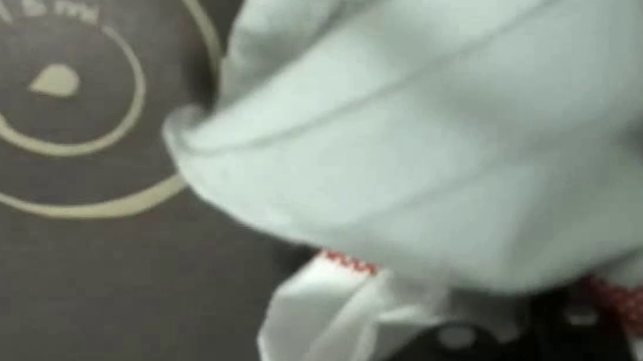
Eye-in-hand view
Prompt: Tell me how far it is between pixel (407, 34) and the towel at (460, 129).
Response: Just about 1.7 cm.

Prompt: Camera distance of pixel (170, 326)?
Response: Roughly 18.3 cm from the viewpoint.

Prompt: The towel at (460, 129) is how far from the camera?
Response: 13.5 cm from the camera.

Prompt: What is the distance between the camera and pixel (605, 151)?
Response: Close to 13.6 cm.

